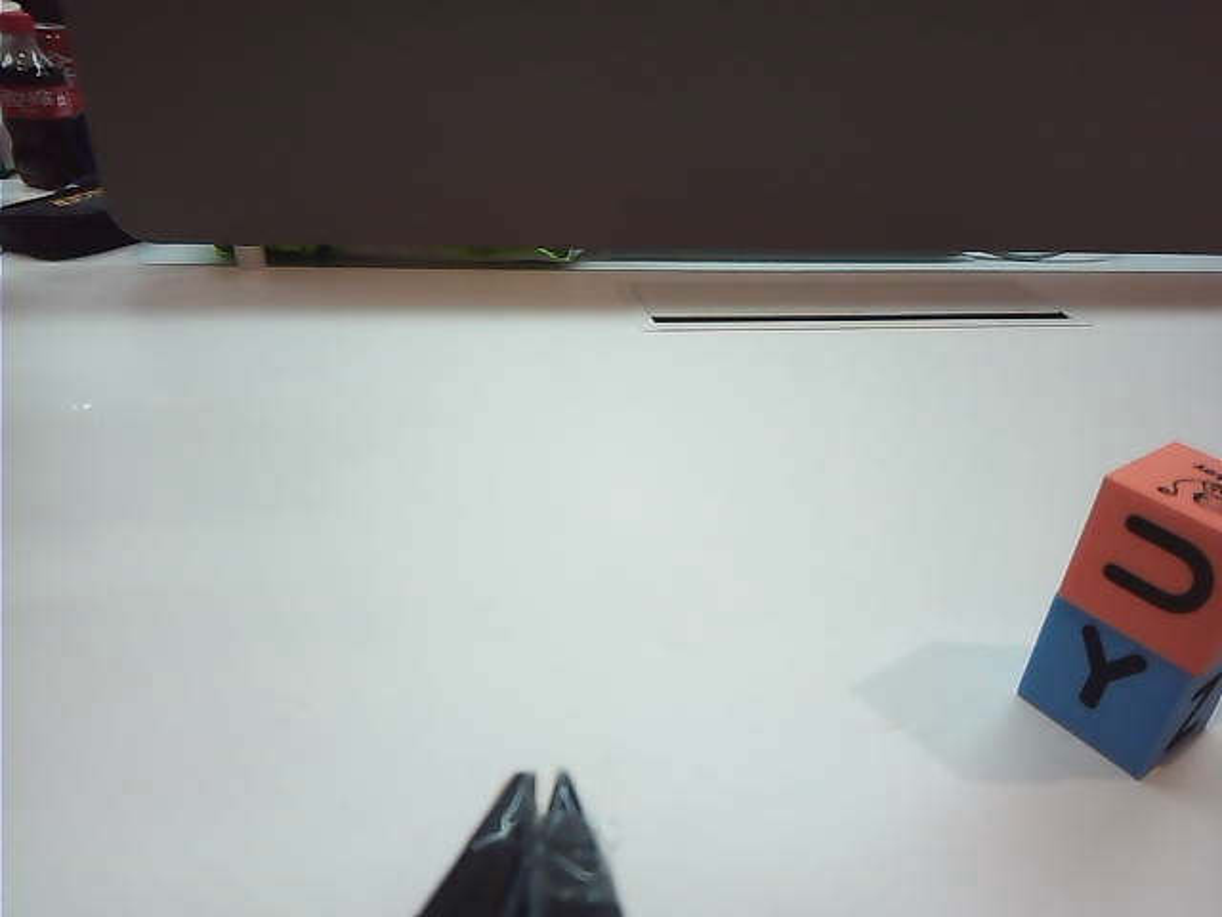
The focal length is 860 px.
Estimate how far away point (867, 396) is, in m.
0.580
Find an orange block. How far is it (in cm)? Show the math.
Pixel: (1142, 572)
Edge pixels: (1140, 459), (1140, 642)
Size in the image = 642 - 459 = 183 px
True size: about 6.2 cm
Depth = focal length * true size / size in the image = 860 * 6.2 / 183 = 29.1 cm
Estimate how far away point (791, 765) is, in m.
0.302
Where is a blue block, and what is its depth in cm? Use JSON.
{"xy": [1135, 705], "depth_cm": 30.0}
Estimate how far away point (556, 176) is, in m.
0.709
